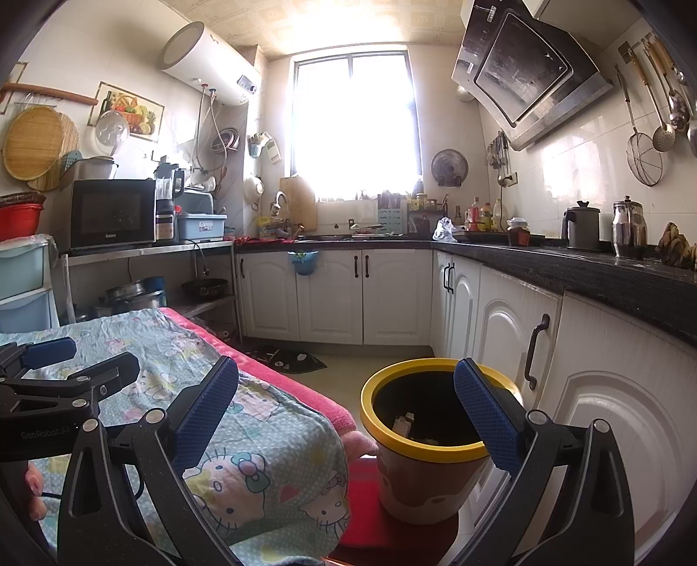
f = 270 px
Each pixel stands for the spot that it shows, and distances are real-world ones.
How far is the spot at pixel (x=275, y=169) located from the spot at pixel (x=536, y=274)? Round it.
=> About 221cm
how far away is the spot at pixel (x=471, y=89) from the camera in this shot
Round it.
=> About 109cm
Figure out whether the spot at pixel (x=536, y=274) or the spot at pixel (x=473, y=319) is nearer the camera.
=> The spot at pixel (x=536, y=274)
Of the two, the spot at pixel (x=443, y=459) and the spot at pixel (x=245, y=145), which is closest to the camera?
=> The spot at pixel (x=443, y=459)
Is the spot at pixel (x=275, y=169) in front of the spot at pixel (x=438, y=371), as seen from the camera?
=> No
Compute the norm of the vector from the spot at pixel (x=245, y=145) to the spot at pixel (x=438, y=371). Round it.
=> About 208cm
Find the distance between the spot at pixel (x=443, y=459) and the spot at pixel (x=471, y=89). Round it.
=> About 168cm
